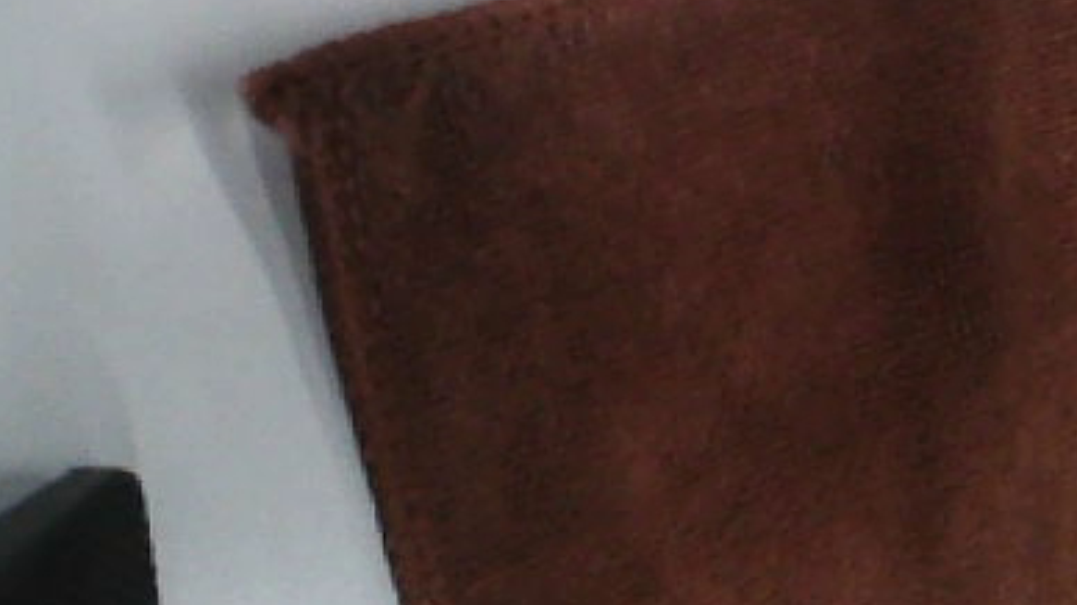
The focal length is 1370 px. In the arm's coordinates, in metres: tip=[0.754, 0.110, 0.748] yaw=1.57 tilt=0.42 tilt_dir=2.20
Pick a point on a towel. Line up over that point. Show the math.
Towel: at (953, 434)
Where the gripper would land: (588, 481)
Error right in the picture ≈ 0.044 m
Error up in the picture ≈ 0.001 m
Picture right, in the arm's axes = (cos(yaw), sin(yaw)) = (cos(1.57), sin(1.57)) = (0.001, 1.000)
Picture up, in the arm's axes = (-sin(yaw), cos(yaw)) = (-1.000, 0.001)
Move = error right · picture right + error up · picture up = 0.044 · (0.001, 1.000) + 0.001 · (-1.000, 0.001) = (-0.001, 0.044) m
Goal = tip + move = (0.754, 0.110) + (-0.001, 0.044) = (0.753, 0.154) m
Length of the move = √((-0.001)² + 0.044²) = 0.044 m
Lined up to begin with (within 0.02 m)? 0.044 ≥ 0.02, so no
